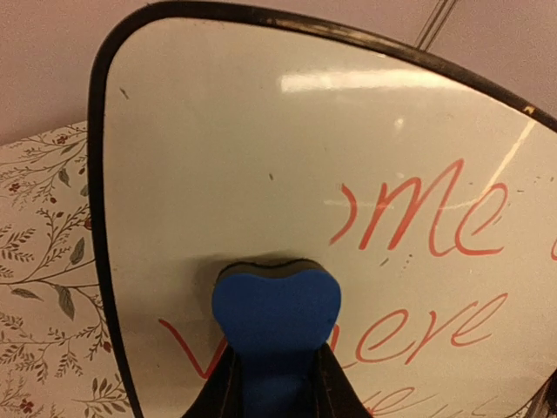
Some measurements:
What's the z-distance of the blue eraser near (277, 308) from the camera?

It's 8.2 centimetres away.

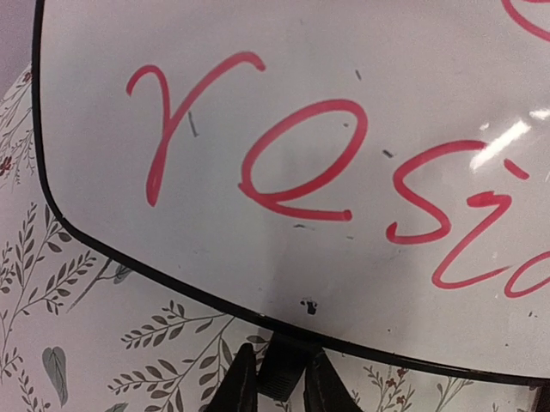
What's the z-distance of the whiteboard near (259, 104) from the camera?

It's 6.4 centimetres away.

